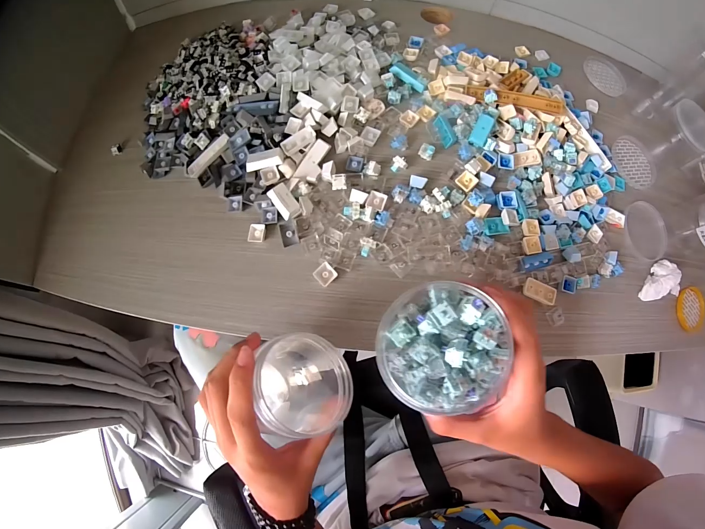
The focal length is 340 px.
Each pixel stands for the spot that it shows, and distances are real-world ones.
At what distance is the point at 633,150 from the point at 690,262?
0.636ft

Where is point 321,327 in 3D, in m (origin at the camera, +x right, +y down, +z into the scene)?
(-0.031, 0.059, 0.313)

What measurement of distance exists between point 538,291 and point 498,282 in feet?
0.14

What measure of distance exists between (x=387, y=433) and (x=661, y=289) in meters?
0.43

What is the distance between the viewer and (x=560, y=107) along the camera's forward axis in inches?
11.82

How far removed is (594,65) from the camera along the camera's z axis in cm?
36.1

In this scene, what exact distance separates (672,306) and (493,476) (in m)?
0.35

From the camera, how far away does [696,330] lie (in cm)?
27.6

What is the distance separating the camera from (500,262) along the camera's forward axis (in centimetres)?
31.3

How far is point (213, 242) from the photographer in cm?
34.3

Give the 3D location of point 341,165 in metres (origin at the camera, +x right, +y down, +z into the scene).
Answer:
(-0.014, -0.105, 0.347)

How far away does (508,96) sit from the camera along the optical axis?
0.32 metres

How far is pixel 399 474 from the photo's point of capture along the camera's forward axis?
0.37 m

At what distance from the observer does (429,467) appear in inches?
14.33

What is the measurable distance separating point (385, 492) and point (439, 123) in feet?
1.51

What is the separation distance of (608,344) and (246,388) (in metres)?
0.38

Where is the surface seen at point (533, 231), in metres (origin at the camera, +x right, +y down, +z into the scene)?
(0.184, -0.036, 0.306)

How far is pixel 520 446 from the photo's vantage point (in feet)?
0.71
